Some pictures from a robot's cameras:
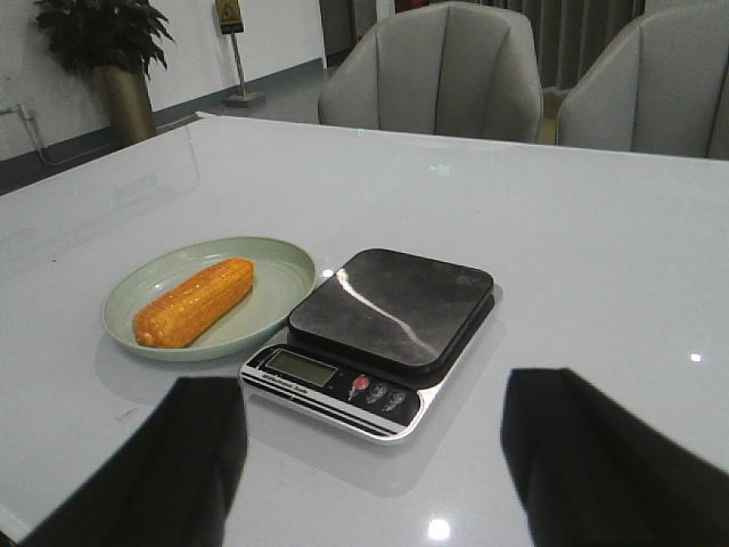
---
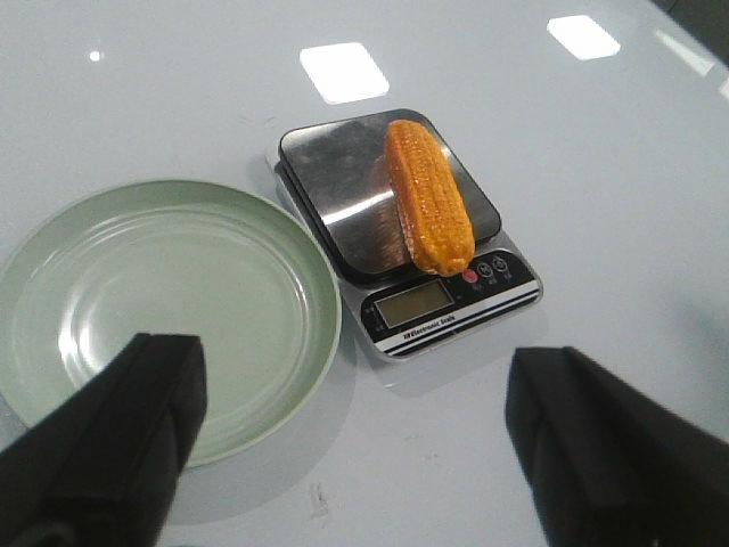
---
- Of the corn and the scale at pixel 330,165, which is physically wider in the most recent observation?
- The scale
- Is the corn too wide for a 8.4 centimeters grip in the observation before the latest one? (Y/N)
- N
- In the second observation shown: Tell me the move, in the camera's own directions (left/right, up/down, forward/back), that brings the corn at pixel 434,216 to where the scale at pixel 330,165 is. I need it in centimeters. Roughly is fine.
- Left 7 centimeters, then up 4 centimeters, then forward 6 centimeters
